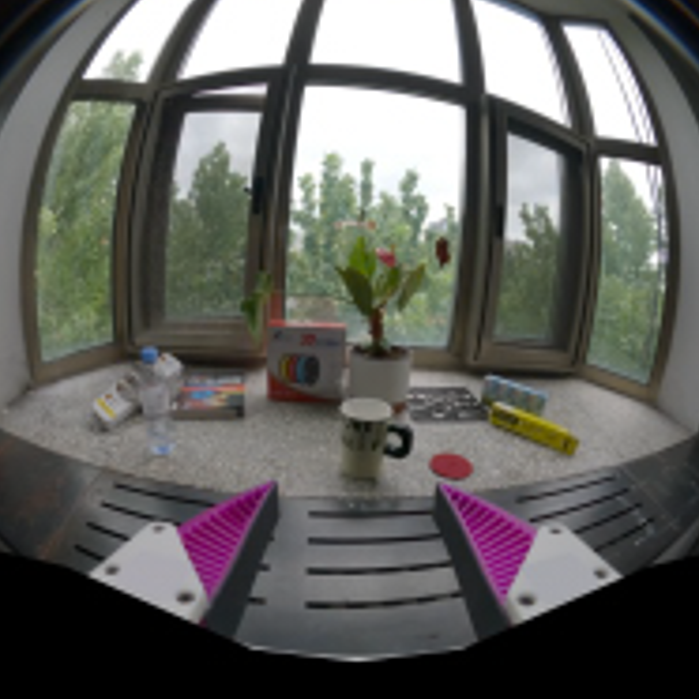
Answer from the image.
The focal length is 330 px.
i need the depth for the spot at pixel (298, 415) About 81.1 centimeters.
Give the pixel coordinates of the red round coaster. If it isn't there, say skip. (456, 456)
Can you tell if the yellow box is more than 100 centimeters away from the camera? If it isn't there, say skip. No.
